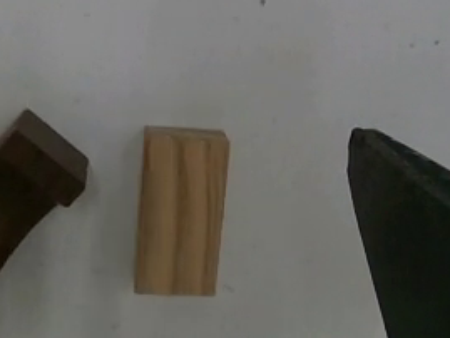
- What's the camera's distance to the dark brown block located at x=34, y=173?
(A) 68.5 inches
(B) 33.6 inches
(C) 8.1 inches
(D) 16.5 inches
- (C) 8.1 inches
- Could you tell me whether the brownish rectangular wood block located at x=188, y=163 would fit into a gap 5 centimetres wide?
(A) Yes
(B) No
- (A) Yes
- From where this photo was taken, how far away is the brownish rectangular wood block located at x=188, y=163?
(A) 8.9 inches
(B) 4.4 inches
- (A) 8.9 inches
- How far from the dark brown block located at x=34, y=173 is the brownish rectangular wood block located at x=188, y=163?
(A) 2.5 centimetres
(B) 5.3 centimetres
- (B) 5.3 centimetres
